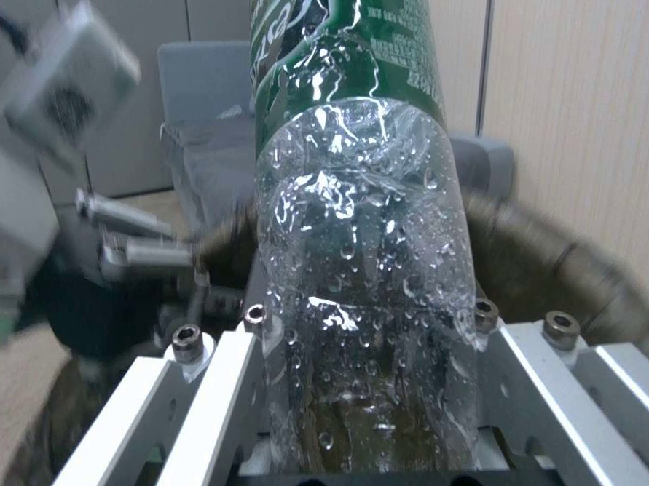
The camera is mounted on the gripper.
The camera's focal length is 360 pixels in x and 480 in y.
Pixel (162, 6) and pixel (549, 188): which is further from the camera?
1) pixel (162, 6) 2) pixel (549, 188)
1
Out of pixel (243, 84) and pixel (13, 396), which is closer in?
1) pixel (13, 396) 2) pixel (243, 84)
1
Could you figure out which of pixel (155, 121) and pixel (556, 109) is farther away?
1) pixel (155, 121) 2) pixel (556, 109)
1
